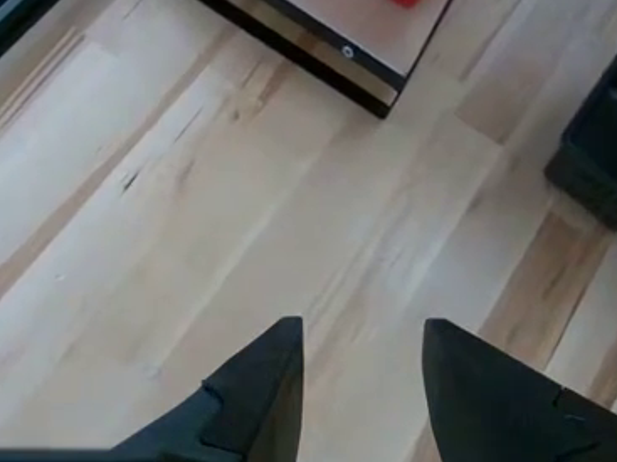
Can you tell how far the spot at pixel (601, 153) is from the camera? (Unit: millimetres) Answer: ~353 mm.
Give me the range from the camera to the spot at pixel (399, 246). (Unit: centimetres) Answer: ~32.3 cm.
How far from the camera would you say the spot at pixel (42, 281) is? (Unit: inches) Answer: ~11.7 in.
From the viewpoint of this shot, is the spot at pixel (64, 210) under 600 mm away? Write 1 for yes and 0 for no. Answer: 1
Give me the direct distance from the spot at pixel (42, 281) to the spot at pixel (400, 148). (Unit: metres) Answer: ~0.221 m.
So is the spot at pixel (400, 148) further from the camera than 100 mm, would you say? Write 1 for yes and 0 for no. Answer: 1
